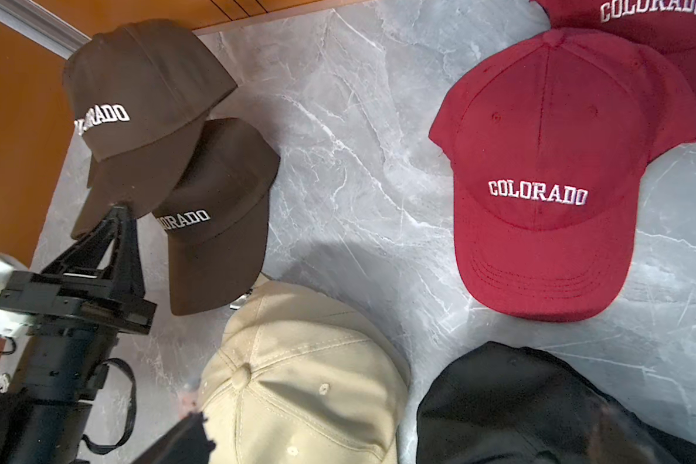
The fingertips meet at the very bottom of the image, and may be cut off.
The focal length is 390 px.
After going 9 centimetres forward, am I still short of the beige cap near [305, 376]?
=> yes
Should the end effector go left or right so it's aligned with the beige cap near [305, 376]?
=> left
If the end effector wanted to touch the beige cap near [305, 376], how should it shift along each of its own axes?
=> left: 7.8 centimetres; down: 16.1 centimetres; forward: 16.2 centimetres
